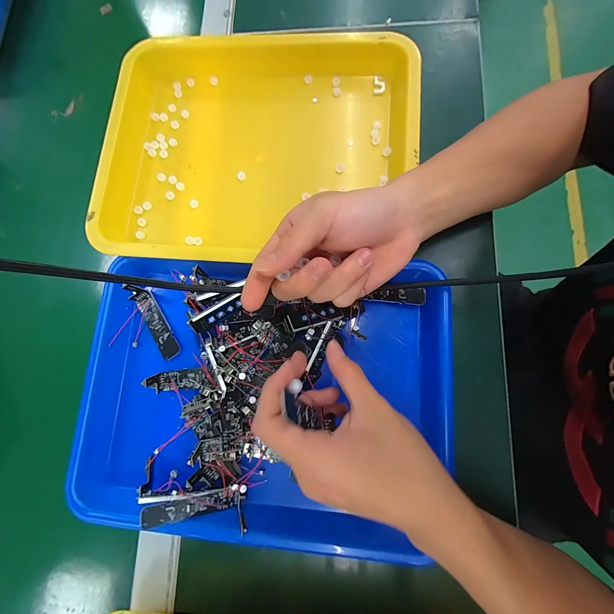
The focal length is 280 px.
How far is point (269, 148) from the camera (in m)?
0.278
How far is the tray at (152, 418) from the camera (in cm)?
24.9
